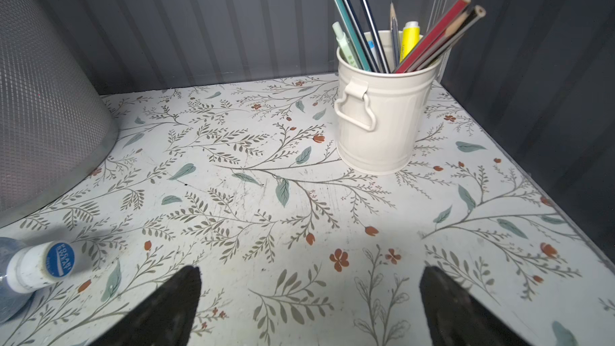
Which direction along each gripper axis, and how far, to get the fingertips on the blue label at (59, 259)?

Go 7.5 in left, 2.4 in down and 2.3 in forward.

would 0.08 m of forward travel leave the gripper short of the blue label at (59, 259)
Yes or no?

no

